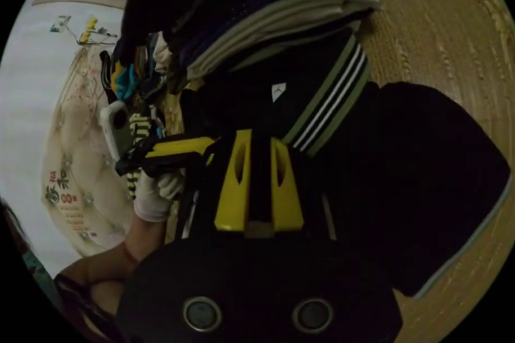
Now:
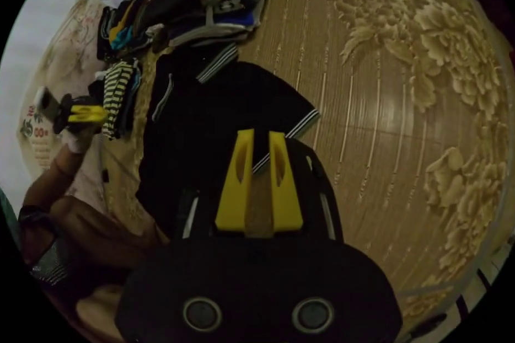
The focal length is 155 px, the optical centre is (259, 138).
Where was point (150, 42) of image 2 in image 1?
[165, 81]
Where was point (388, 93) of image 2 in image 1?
out of view
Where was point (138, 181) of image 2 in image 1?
hidden
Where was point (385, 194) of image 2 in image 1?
out of view
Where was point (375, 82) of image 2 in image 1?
out of view
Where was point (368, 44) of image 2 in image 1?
out of view
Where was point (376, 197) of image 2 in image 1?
out of view
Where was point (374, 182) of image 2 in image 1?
out of view
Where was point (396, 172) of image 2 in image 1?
out of view
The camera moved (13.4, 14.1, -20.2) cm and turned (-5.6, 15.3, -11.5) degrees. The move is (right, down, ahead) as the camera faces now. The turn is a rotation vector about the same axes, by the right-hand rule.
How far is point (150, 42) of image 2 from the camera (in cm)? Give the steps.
Match in image 1: (165, 81)
Lens distortion: too large to triangulate
Depth ≈ 54.4 cm
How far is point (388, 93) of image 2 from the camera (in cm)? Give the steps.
Match in image 1: out of view, so can't triangulate
Depth ≈ 22.8 cm
